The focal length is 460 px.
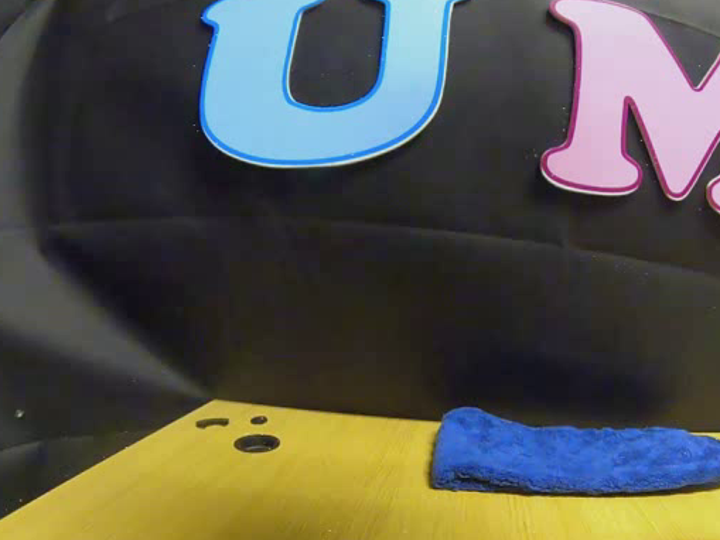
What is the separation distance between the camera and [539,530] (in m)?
0.289

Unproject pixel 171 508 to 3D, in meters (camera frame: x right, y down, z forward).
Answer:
(-0.184, 0.230, 0.331)

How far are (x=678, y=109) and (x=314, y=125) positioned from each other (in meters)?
0.424

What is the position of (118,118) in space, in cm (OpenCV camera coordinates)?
(-34.1, -26.1, 53.3)

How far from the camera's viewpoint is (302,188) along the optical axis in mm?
525

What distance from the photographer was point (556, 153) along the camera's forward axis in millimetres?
462

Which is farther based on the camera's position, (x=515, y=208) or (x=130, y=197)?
(x=130, y=197)

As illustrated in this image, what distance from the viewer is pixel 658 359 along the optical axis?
0.460 metres

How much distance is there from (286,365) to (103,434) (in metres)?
0.358

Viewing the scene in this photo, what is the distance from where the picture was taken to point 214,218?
550mm

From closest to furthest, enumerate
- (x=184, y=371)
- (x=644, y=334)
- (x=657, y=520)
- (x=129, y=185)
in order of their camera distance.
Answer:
1. (x=657, y=520)
2. (x=644, y=334)
3. (x=129, y=185)
4. (x=184, y=371)

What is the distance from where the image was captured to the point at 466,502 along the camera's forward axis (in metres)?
0.354

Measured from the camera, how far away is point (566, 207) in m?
0.469

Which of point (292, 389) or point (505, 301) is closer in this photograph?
point (505, 301)

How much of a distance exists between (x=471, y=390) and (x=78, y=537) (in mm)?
483

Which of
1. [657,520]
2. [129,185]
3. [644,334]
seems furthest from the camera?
[129,185]

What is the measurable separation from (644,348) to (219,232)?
1.825 ft

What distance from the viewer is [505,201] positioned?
1.593 feet

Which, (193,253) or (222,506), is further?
(193,253)

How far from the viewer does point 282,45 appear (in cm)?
48.9

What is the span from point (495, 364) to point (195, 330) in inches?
16.14

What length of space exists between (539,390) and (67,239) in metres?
0.709

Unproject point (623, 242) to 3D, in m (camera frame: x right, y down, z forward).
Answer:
(0.298, -0.051, 0.457)
